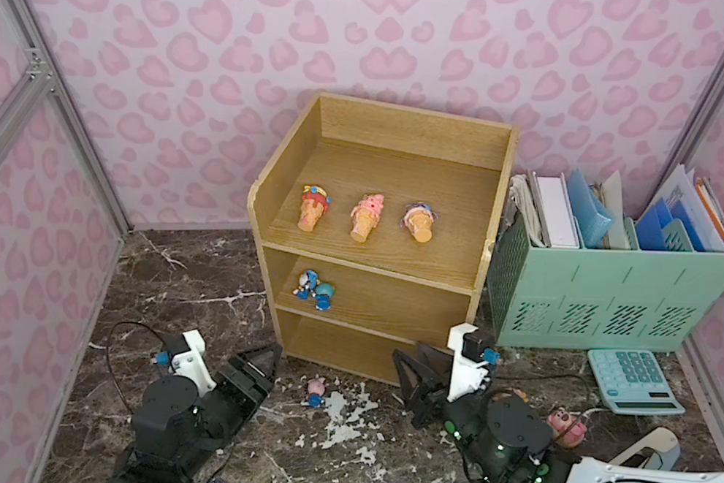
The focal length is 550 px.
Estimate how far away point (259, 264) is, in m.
0.816
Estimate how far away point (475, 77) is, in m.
1.012
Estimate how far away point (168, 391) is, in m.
0.582
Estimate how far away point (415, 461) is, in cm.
89.3
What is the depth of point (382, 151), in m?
0.892
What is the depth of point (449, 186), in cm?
84.2
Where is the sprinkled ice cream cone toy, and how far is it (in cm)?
(315, 202), 77.2 cm
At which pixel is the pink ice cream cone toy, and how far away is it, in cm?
(364, 215), 75.7 cm
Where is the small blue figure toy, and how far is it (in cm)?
(307, 280), 88.4 cm
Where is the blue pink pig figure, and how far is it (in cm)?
(316, 386), 95.5 cm
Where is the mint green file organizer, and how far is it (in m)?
(543, 296), 0.909 m
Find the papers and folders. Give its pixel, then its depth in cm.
(565, 210), 88.1 cm
